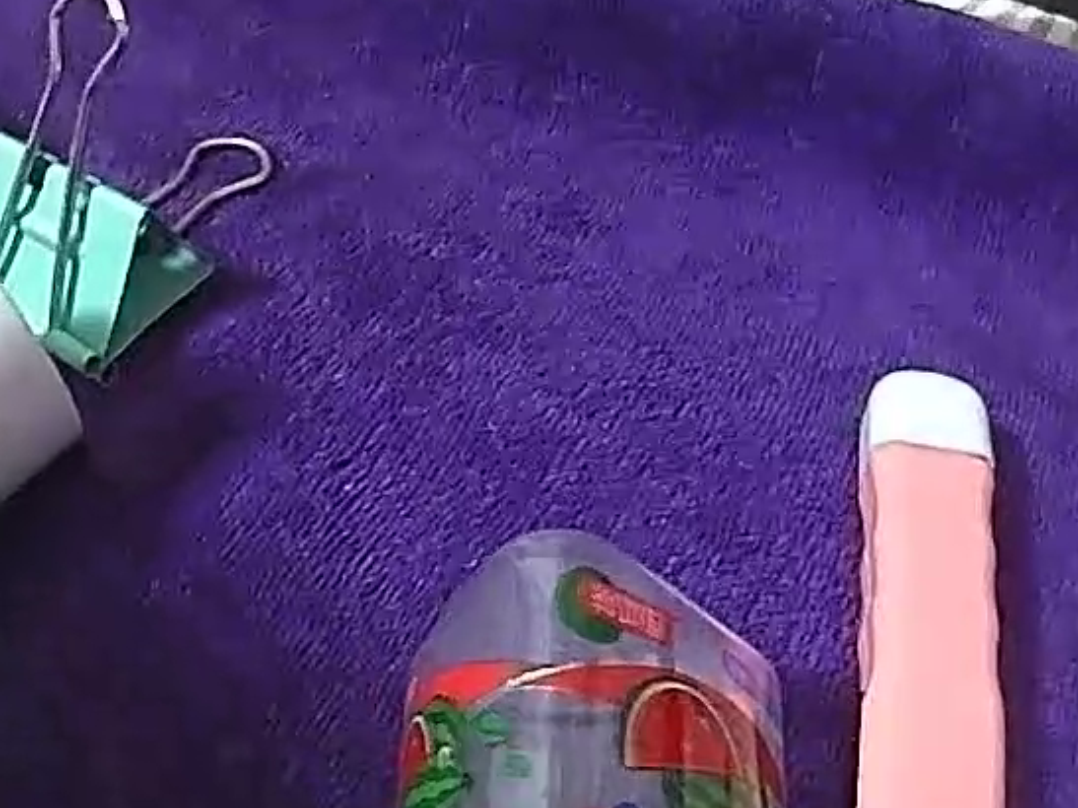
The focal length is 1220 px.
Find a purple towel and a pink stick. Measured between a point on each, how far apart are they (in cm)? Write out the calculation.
Purple towel: pixel (665, 209), depth: about 18.0 cm
Pink stick: pixel (931, 643), depth: about 12.8 cm
Gap in the image plane: about 6.8 cm
Depth gap = 18.0 - 12.8 = 5.2 cm
Total distance = sqrt(gap in the image plane^2 + depth gap^2) = sqrt(6.8^2 + 5.2^2) = 8.6 cm
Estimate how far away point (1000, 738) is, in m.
0.12
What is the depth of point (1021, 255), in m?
0.17
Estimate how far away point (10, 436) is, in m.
0.14
